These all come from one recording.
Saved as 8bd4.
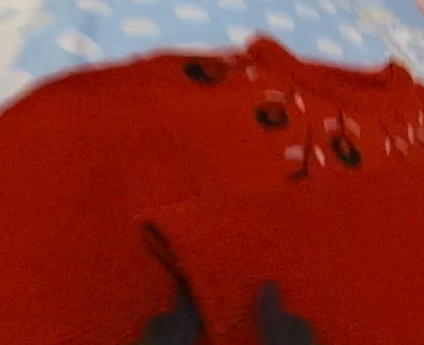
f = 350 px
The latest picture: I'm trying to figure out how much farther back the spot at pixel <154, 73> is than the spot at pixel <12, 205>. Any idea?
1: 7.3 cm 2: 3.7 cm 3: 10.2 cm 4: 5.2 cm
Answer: 1
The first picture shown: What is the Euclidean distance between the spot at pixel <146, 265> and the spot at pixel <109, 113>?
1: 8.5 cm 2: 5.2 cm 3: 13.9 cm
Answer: 1
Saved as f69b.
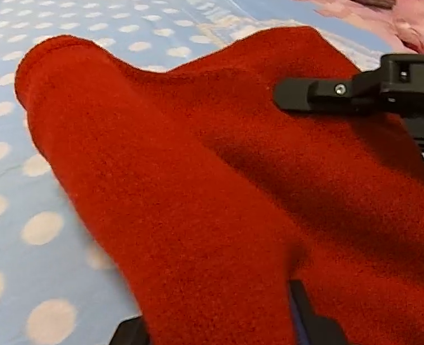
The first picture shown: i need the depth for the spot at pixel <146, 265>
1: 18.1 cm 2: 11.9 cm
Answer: 2
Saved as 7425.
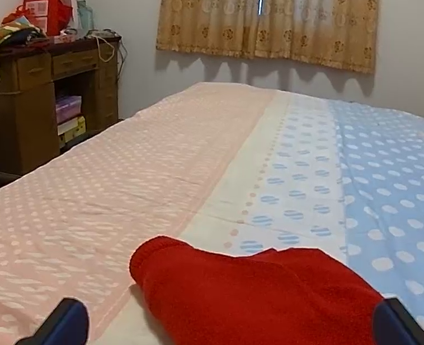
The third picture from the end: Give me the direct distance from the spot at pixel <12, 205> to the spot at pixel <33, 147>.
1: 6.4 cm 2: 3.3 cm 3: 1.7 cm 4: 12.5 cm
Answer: 2
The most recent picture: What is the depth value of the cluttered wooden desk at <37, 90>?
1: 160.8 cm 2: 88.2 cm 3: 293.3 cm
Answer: 1
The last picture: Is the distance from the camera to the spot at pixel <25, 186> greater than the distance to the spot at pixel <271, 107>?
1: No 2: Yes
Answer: 1
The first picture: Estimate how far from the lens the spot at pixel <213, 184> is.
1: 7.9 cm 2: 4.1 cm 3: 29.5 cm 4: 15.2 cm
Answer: 4
